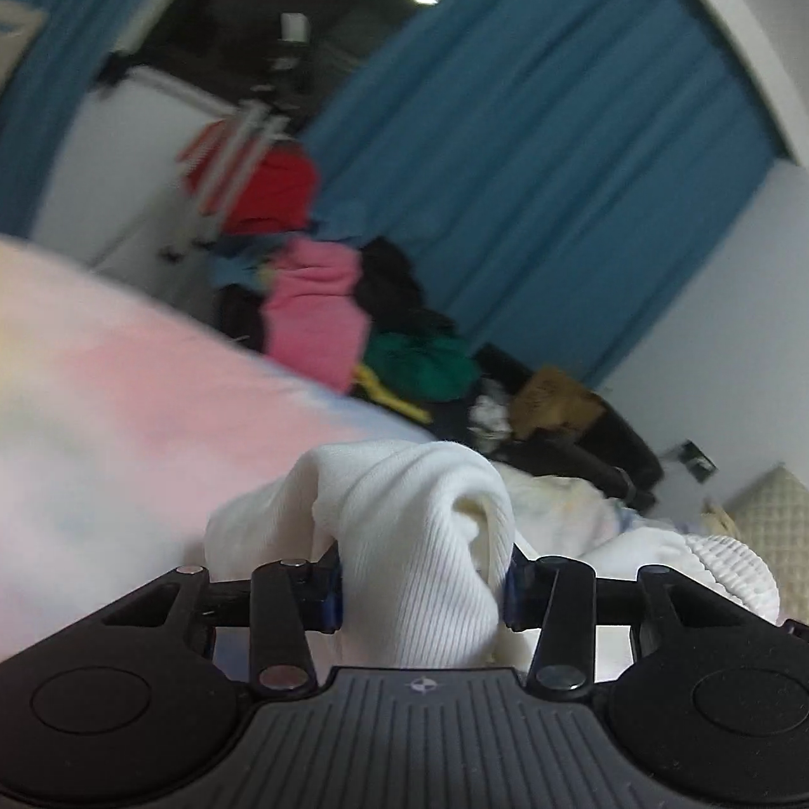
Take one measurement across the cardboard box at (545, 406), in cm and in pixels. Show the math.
Real size: about 30.8 cm
Opposite edges: (522, 387), (579, 436)
Apparent size = sqrt((579 - 522)^2 + (436 - 387)^2) = 75 px
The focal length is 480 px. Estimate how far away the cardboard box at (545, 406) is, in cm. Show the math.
Depth = focal length * real size / apparent size = 480 * 30.8 / 75 = 197.1 cm
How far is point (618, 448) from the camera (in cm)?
182.3
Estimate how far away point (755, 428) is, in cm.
160.7
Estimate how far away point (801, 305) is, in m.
1.545
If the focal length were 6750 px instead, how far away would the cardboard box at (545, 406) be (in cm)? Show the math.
Depth = focal length * real size / apparent size = 6750 * 30.8 / 75 = 2772.0 cm
